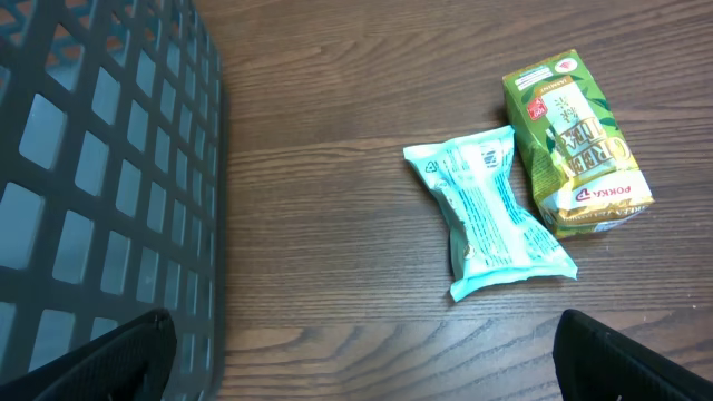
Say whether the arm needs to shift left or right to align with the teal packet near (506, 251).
right
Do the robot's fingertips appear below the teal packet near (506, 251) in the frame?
yes
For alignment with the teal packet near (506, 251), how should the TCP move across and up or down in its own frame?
9.8 cm to the right, then 6.2 cm down
